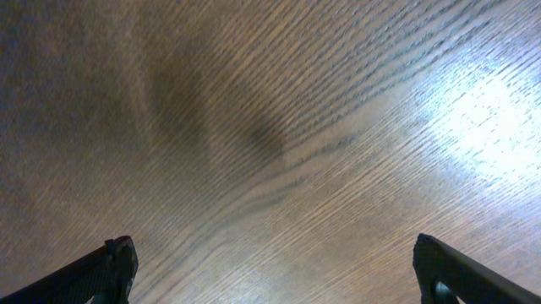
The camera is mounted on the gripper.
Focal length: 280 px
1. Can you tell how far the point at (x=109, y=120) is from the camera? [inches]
5.8 in
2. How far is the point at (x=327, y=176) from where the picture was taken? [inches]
6.1 in
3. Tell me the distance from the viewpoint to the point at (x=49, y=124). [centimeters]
14.9 cm
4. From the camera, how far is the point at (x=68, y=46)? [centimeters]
13.2 cm
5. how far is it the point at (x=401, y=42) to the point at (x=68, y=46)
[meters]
0.159 m
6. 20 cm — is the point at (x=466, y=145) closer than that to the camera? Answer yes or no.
yes
